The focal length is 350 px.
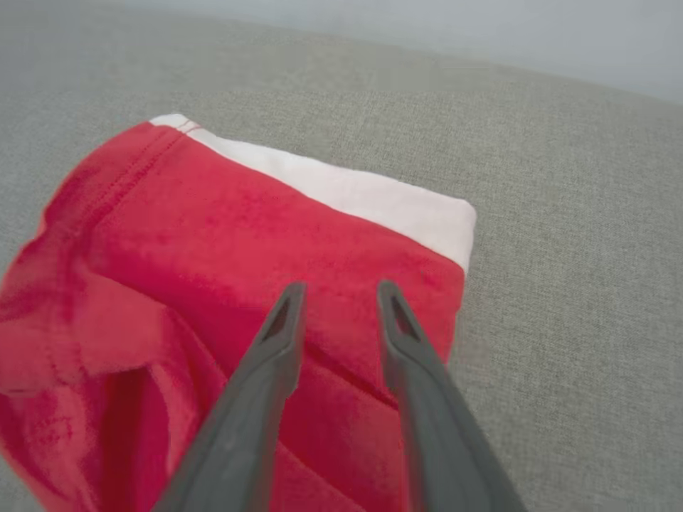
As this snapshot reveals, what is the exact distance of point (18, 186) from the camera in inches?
8.58

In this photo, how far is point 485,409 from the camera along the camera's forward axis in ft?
0.479

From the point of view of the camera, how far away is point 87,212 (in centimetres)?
15.7

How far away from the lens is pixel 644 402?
143 millimetres

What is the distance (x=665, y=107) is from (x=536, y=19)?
18.1cm

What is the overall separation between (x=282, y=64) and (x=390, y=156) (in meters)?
0.122

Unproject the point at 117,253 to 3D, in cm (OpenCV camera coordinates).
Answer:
(-9.7, -0.1, 15.4)

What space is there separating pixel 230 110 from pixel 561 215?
21.6 centimetres

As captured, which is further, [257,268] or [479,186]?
[479,186]

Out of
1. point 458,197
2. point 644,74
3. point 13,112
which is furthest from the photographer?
point 644,74

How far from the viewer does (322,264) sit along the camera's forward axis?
0.155 metres

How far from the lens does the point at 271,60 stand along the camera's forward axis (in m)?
0.271

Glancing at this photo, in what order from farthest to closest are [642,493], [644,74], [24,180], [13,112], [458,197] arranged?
[644,74]
[13,112]
[24,180]
[458,197]
[642,493]

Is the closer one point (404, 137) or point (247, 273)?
point (247, 273)

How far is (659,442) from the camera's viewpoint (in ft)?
0.445

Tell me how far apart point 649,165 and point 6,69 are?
0.474m

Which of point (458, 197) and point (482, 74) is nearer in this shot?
point (458, 197)

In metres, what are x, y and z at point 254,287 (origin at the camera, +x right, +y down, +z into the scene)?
(-0.037, 0.014, 0.149)

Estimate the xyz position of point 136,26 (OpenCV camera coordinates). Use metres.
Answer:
(-0.172, -0.193, 0.306)

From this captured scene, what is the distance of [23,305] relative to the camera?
136mm

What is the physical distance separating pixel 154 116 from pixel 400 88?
167 mm

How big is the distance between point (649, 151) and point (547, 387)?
6.93 inches

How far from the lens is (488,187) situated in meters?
0.201
